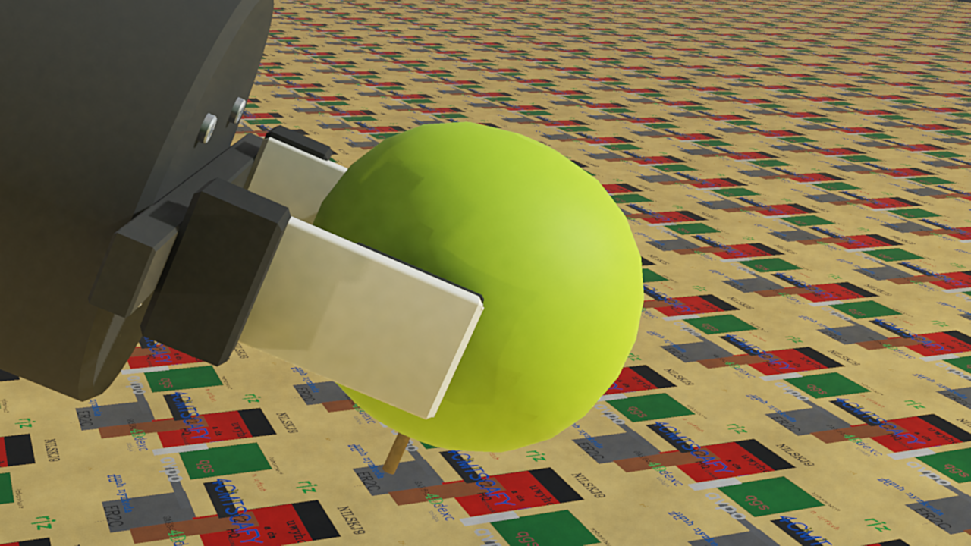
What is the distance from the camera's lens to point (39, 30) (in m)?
0.198

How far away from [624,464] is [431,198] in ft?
2.411

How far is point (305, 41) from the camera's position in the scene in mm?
3366

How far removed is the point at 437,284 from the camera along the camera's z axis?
20.5 centimetres

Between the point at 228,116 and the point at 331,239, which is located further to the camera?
the point at 228,116

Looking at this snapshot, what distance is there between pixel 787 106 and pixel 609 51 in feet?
2.861

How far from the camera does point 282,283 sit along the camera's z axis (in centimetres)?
20.4

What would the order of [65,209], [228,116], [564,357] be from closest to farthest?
[65,209], [564,357], [228,116]

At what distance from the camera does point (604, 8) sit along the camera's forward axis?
15.270 ft

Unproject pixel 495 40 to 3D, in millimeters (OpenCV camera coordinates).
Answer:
(27, -620, 3539)

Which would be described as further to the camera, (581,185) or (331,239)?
(581,185)

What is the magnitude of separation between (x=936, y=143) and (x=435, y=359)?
2.179 metres

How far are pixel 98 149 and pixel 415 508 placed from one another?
67.7 centimetres

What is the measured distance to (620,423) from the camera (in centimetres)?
100.1

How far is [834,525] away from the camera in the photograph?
85.0cm

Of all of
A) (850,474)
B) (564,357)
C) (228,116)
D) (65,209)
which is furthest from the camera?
(850,474)

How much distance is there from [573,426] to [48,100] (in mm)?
819

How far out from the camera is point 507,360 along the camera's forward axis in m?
0.215

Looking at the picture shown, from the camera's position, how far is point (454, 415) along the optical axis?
0.221 meters

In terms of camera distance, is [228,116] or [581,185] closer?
[581,185]

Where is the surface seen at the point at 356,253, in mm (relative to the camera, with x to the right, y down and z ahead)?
(-20, -3, 203)

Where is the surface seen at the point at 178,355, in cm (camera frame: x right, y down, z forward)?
(-25.7, 6.9, 111.1)

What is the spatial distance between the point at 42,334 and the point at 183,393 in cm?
84.2
